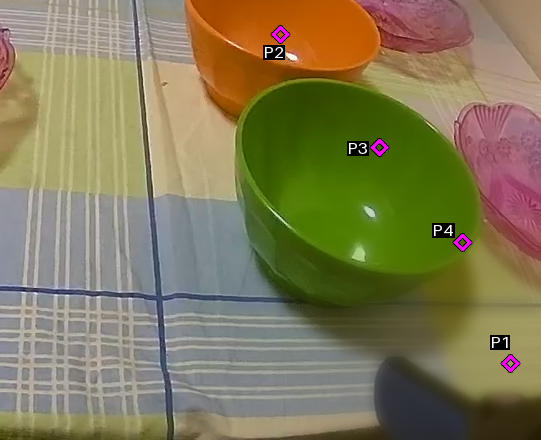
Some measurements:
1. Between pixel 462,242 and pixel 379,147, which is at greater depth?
Pixel 379,147.
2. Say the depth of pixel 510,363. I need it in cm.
Around 37.9 centimetres.
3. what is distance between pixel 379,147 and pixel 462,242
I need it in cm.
Around 9.9 centimetres.
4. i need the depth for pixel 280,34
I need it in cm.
Around 49.5 centimetres.
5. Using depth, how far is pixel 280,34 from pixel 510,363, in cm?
Around 31.2 centimetres.
